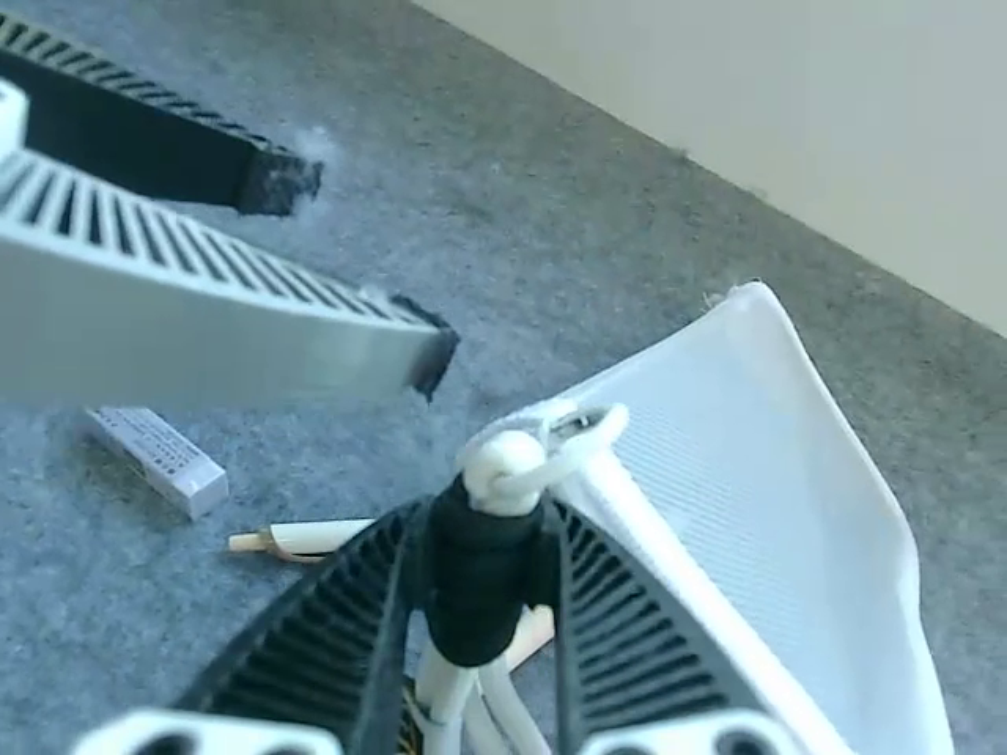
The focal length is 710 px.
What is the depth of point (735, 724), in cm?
7.5
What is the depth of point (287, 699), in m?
0.080
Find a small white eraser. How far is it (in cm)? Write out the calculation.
Pixel: (159, 456)
Opposite edges: (143, 468), (173, 430)
Apparent size = sqrt((173 - 143)^2 + (468 - 430)^2) = 48 px
True size ≈ 1.6 cm
Depth = focal length * true size / apparent size = 710 * 1.6 / 48 = 23.7 cm
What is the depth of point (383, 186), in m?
0.409
